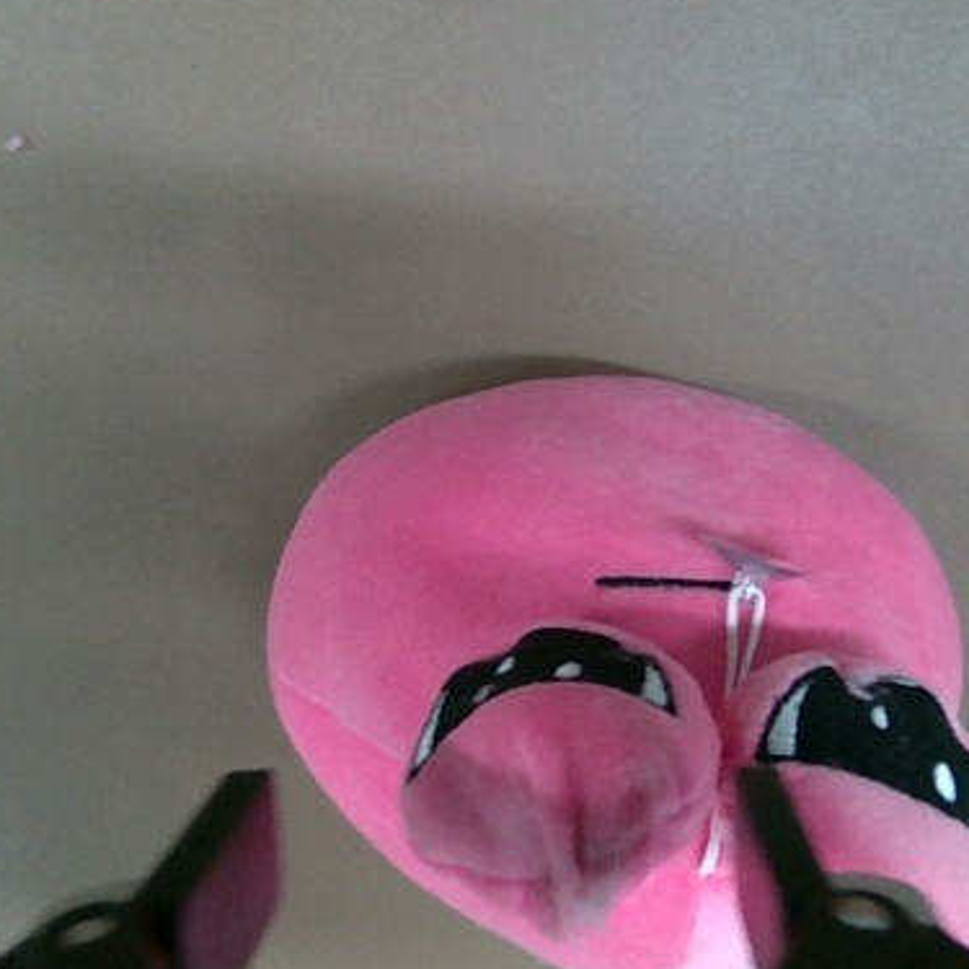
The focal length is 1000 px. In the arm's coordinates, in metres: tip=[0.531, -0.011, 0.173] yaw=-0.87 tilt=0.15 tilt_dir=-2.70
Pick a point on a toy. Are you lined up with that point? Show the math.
Toy: pixel (577, 598)
Spot straight below the gripper: (503, 804)
Offset right in the picture ≈ 0.011 m
Offset up in the picture ≈ 0.017 m
Picture right, in the arm's axes = (cos(yaw), sin(yaw)) = (cos(-0.87), sin(-0.87)) = (0.645, -0.764)
Picture up, in the arm's axes = (-sin(yaw), cos(yaw)) = (0.764, 0.645)
Move = offset right * picture right + offset up * picture up = 0.011 * (0.645, -0.764) + 0.017 * (0.764, 0.645) = (0.020, 0.003) m
Goal = tip + move = (0.531, -0.011) + (0.020, 0.003) = (0.551, -0.008) m
Distance to move = sqrt(0.020^2 + 0.003^2) = 0.02022 m
Lined up (within 0.02 m)? 0.02022 >= 0.02, so no
